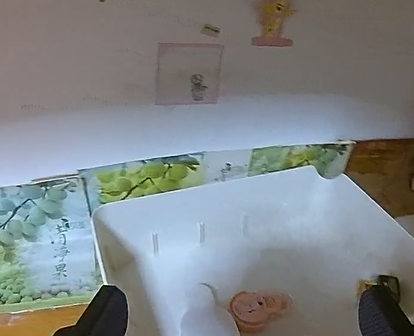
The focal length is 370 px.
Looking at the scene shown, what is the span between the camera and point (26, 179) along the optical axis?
1.291 feet

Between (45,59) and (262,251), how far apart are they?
337 mm

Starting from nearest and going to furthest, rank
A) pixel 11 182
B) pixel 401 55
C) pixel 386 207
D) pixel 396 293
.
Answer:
1. pixel 396 293
2. pixel 11 182
3. pixel 401 55
4. pixel 386 207

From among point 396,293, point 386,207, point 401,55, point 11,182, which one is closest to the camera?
point 396,293

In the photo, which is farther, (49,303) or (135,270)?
(135,270)

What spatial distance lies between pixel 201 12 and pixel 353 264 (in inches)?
13.80

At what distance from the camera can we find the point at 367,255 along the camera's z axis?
0.412 m

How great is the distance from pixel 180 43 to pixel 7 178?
249 millimetres

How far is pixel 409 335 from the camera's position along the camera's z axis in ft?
0.251

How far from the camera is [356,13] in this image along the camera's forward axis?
0.393 m

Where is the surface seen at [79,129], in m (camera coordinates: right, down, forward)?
(-0.140, -0.043, 0.384)

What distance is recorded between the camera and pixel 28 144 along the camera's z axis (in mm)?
374

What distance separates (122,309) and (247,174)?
1.244 ft

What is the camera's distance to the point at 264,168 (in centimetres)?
47.8

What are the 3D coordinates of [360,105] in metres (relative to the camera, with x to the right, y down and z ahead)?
(0.210, -0.089, 0.469)

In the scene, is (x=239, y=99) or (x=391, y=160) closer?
(x=239, y=99)

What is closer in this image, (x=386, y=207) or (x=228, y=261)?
(x=228, y=261)

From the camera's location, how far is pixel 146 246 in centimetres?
42.5

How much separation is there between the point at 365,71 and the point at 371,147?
0.426ft

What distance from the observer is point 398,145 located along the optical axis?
52.9cm

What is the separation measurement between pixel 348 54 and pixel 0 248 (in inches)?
20.39

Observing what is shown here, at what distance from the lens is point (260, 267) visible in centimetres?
42.6

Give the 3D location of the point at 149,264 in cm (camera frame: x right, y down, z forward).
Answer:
(-7.0, 11.3, 42.1)
